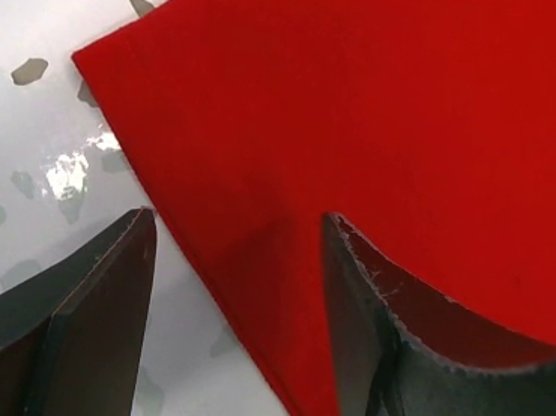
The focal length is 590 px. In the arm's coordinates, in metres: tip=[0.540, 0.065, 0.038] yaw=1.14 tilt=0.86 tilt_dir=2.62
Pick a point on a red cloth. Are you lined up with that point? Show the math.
Red cloth: pixel (480, 65)
Going straight down, the gripper lands at: (231, 211)
Error right in the image ≈ 0.077 m
Error up in the image ≈ 0.044 m
Image right, in the arm's axes = (cos(yaw), sin(yaw)) = (cos(1.14), sin(1.14)) = (0.418, 0.909)
Image up, in the arm's axes = (-sin(yaw), cos(yaw)) = (-0.909, 0.418)
Move = error right × image right + error up × image up = 0.077 × (0.418, 0.909) + 0.044 × (-0.909, 0.418) = (-0.008, 0.088) m
Goal = tip + move = (0.540, 0.065) + (-0.008, 0.088) = (0.532, 0.153) m
Length of the move = √((-0.008)² + 0.088²) = 0.088 m
Lined up (within 0.02 m)? 0.088 ≥ 0.02, so no
